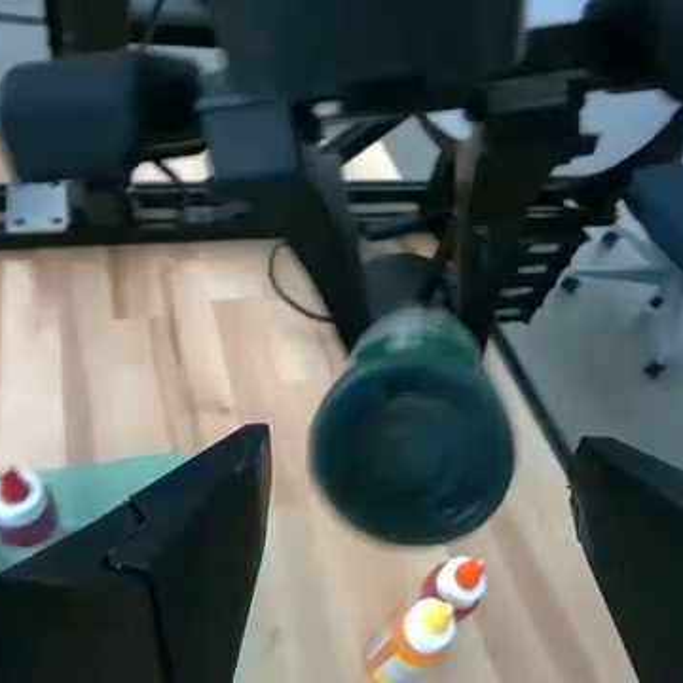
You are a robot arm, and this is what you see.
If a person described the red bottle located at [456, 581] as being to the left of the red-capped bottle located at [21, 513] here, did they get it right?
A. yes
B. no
B
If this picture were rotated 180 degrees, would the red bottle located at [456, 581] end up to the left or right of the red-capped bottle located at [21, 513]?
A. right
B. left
B
